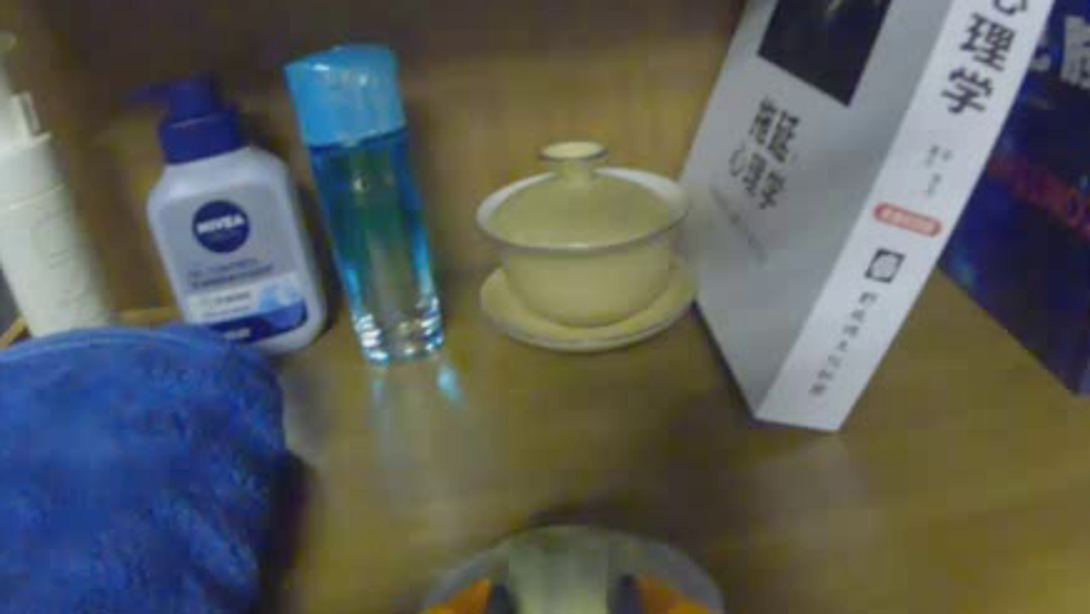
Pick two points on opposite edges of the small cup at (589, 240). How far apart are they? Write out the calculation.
Physical span ≈ 7.7 cm
Opposite edges: (495, 191), (668, 281)
Span in the image = √((668 − 495)² + (281 − 191)²) = 195 px
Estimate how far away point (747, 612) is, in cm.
19.5
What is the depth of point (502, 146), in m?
0.375
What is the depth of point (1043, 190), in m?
0.261
